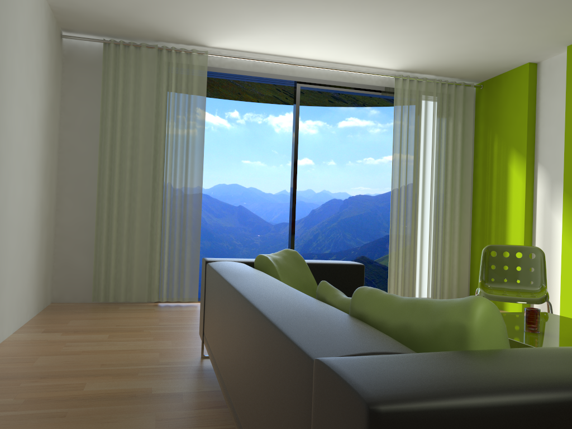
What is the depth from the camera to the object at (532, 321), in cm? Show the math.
Edge pixels: (532, 307), (531, 333)
Actual size parallel to the image plane ≈ 13.3 cm
Size in pixels = √((532 − 531)² + (333 − 307)²) = 26 px
Focal length ≈ 500 px
Depth = focal length × actual size ÷ size in pixels = 500 × 13.3 ÷ 26 = 255.8 cm
